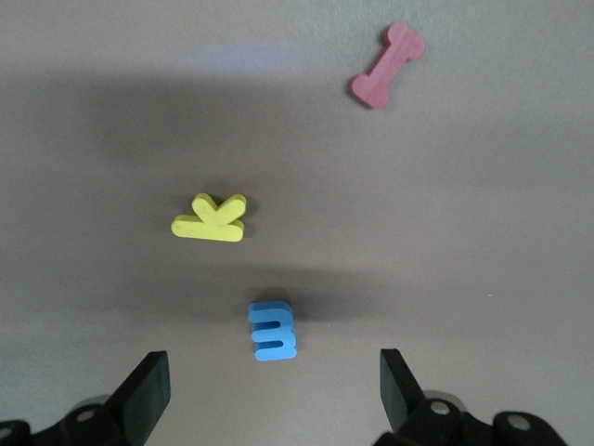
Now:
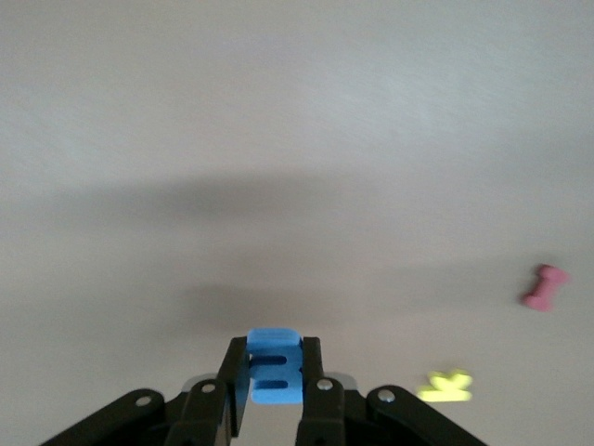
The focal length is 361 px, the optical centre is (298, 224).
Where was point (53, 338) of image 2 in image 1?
out of view
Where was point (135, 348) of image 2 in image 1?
out of view
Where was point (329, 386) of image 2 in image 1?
on the gripper
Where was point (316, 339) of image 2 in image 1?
on the gripper
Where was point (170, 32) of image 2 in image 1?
out of view
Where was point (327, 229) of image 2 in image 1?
out of view
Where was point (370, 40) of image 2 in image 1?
out of view
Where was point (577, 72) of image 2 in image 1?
out of view
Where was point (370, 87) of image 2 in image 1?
out of view
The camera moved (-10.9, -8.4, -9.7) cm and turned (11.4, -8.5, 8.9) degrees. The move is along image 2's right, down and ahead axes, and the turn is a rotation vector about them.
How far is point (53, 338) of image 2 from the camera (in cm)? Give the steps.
Match in image 1: out of view, so can't triangulate
Estimated depth ≈ 27.5 cm
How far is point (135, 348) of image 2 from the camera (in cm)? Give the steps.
Match in image 1: out of view, so can't triangulate
Estimated depth ≈ 27.5 cm
